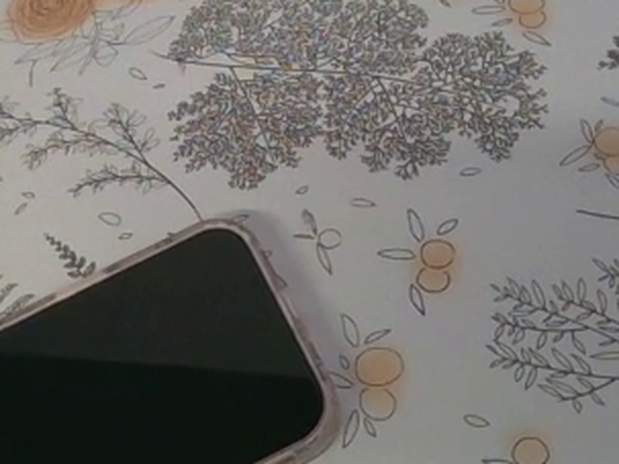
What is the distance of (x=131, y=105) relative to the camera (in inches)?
11.92

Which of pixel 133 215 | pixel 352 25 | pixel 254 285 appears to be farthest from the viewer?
pixel 352 25

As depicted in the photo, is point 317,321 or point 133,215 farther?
point 133,215

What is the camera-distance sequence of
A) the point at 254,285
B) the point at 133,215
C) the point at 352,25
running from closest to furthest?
the point at 254,285 → the point at 133,215 → the point at 352,25

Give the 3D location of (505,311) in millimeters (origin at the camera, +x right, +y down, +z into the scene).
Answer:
(51, 21, 246)

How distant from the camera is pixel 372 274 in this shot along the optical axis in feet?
0.844

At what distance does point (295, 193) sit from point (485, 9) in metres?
0.091

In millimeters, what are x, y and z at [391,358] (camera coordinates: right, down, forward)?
(21, 34, 245)

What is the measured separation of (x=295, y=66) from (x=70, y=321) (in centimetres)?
11.5

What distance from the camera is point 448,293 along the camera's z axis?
0.251 metres

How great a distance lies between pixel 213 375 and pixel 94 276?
51 millimetres

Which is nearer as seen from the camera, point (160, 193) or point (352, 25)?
point (160, 193)

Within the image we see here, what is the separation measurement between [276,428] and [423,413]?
38mm

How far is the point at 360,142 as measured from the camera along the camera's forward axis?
28.0 centimetres

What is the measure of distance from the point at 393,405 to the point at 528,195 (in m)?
0.073

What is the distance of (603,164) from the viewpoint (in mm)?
262

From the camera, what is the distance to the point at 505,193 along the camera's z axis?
0.864ft

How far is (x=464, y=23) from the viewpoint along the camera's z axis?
0.969 ft

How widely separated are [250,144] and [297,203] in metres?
0.029

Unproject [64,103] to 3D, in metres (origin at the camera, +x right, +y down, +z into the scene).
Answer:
(-0.090, -0.047, 0.309)

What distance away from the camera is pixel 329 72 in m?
0.295

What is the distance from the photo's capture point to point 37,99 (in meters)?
0.312

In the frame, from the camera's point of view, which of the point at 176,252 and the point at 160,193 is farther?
the point at 160,193
